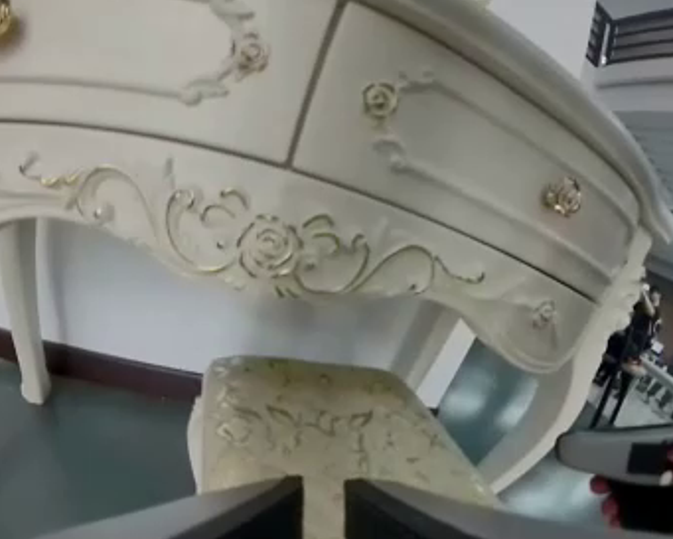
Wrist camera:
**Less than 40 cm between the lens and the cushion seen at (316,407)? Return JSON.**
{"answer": true}

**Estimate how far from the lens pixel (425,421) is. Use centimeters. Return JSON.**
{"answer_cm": 27.4}

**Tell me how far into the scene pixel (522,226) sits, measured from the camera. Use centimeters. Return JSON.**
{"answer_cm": 23.1}

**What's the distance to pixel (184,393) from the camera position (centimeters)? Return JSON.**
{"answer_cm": 73.6}

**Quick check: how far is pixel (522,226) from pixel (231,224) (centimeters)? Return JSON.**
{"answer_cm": 22.5}

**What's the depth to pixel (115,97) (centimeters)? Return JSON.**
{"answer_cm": 14.5}

